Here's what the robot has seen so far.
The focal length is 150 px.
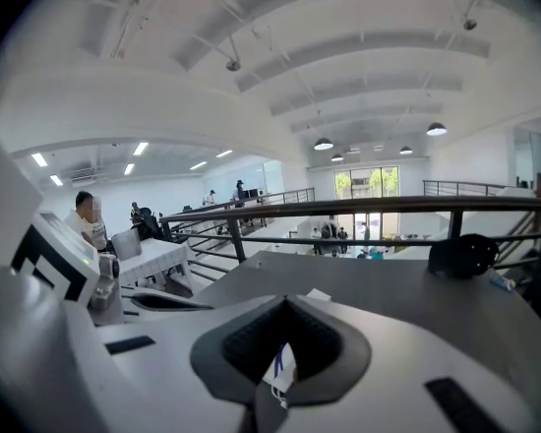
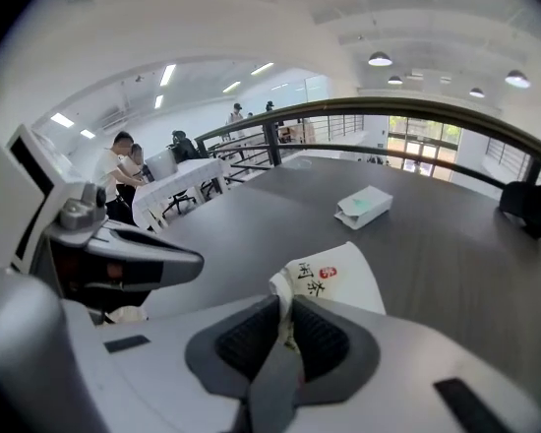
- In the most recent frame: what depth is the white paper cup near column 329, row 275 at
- Roughly 0.1 meters
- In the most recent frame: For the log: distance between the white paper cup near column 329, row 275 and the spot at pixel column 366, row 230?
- Roughly 0.2 meters
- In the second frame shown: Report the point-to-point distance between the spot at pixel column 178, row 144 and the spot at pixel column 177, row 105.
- Roughly 4.3 meters
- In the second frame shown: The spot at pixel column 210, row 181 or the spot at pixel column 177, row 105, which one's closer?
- The spot at pixel column 210, row 181
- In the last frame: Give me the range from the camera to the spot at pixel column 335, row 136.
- Roughly 4.4 meters
